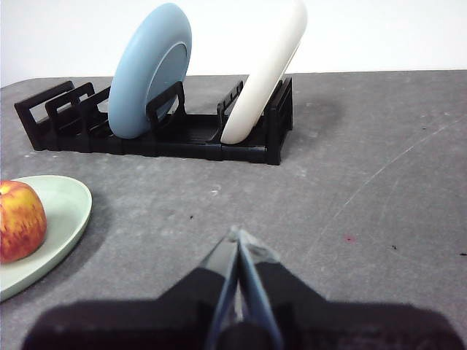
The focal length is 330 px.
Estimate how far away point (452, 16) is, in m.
0.620
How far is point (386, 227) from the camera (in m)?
0.308
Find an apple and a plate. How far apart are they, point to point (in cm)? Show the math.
Apple: pixel (23, 224), depth ≈ 29.3 cm
Plate: pixel (66, 197), depth ≈ 38.4 cm
Offset in the image plane ≈ 2.0 cm
Depth offset = 38.4 - 29.3 = 9.1 cm
Distance = sqrt(offset in the image plane^2 + depth offset^2) = sqrt(2.0^2 + 9.1^2) = 9.3 cm
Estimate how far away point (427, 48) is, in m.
0.659
